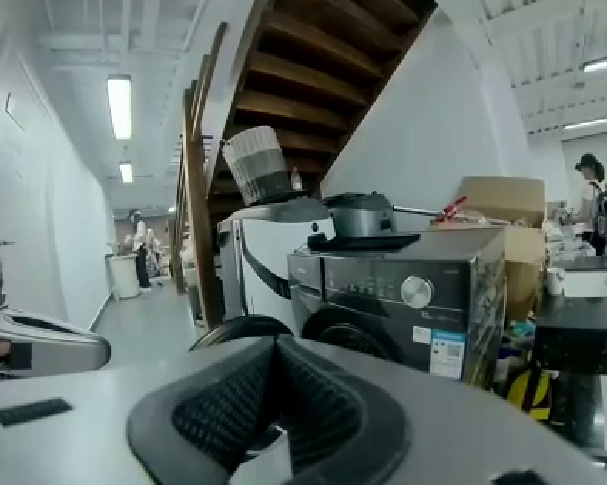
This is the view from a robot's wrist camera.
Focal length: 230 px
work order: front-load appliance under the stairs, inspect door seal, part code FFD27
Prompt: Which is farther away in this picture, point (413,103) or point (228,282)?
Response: My answer is point (413,103).

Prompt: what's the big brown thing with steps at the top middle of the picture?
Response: a staircase

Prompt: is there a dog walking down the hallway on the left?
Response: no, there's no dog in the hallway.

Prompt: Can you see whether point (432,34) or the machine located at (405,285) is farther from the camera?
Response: I'd go with point (432,34).

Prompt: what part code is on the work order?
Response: the part code is FFD27.

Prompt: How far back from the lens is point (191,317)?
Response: The camera is 2.47 m from point (191,317).

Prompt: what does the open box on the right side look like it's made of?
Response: cardboard

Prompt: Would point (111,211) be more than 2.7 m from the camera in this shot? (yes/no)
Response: Yes

